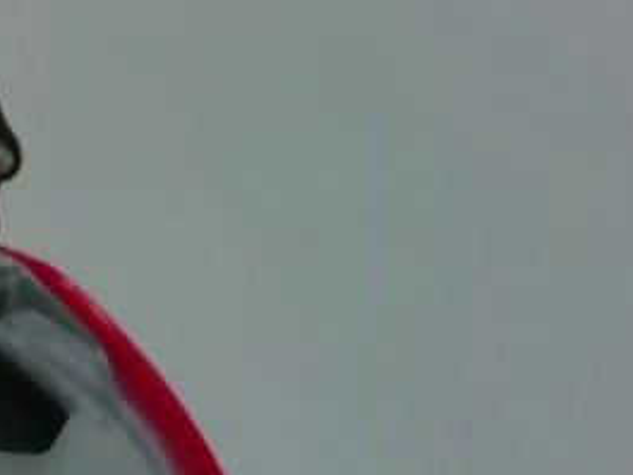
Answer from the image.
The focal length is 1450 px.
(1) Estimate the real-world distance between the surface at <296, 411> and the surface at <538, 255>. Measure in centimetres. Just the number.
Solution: 7.6
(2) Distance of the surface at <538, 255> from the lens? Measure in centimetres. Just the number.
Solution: 33.8
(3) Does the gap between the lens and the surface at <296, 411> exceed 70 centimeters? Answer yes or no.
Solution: no
